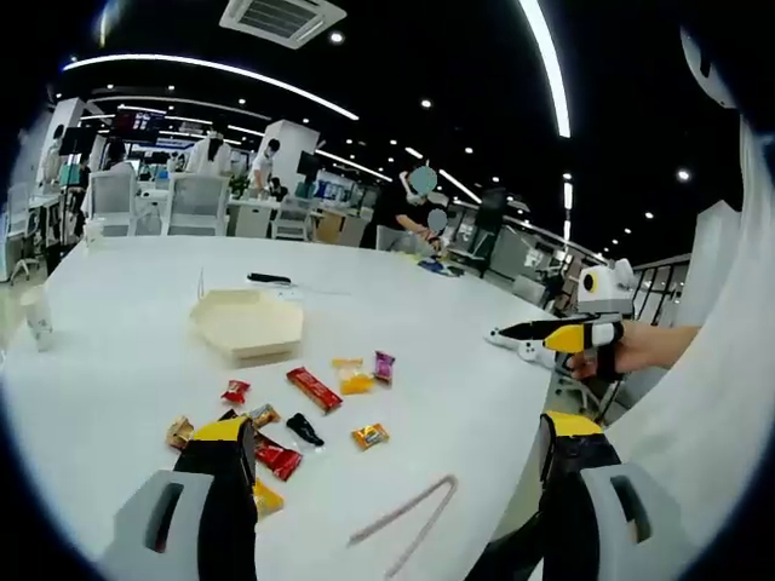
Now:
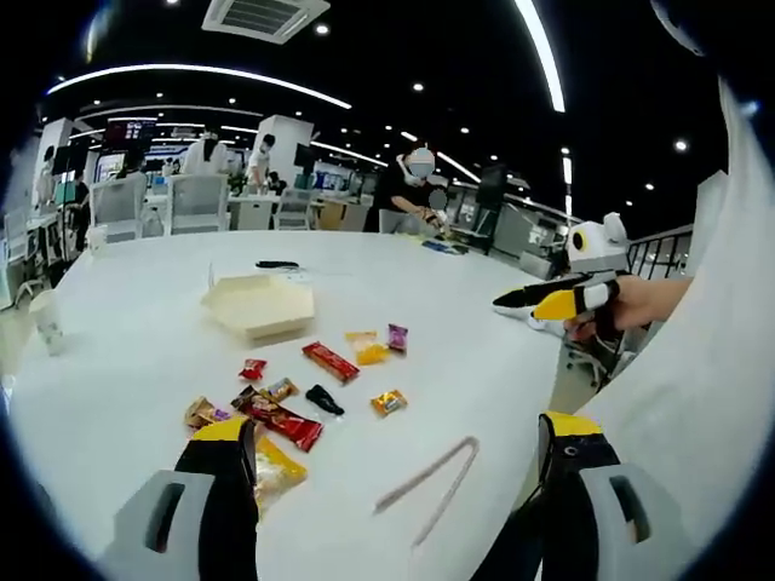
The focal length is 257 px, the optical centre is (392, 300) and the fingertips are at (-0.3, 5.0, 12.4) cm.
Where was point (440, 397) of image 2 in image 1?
[423, 432]
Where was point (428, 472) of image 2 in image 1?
[404, 508]
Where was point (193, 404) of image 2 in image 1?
[174, 424]
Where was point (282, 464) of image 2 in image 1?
[260, 492]
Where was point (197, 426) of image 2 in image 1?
[180, 445]
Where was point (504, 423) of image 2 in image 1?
[486, 460]
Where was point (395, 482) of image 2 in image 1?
[371, 516]
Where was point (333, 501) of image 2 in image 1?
[309, 531]
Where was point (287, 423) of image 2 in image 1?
[266, 451]
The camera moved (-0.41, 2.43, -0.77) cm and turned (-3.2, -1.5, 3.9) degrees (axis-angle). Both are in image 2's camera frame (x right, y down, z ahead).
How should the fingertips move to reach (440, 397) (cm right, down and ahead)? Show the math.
In image 1: (423, 432)
Lens distortion: too large to triangulate
Estimated depth ≈ 32.8 cm
Right of the camera ≈ 6.5 cm
Down from the camera ≈ 13.2 cm
Offset = (right, down, depth) - fingertips = (6.5, 13.2, 32.8) - (-0.3, 5.0, 12.4) = (6.8, 8.2, 20.4) cm
Between the fingers? no
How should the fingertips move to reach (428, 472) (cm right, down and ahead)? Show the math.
In image 1: (404, 508)
Lens distortion: too large to triangulate
Estimated depth ≈ 21.3 cm
Right of the camera ≈ 3.6 cm
Down from the camera ≈ 17.2 cm
Offset = (right, down, depth) - fingertips = (3.6, 17.2, 21.3) - (-0.3, 5.0, 12.4) = (3.9, 12.2, 8.9) cm
Between the fingers? no
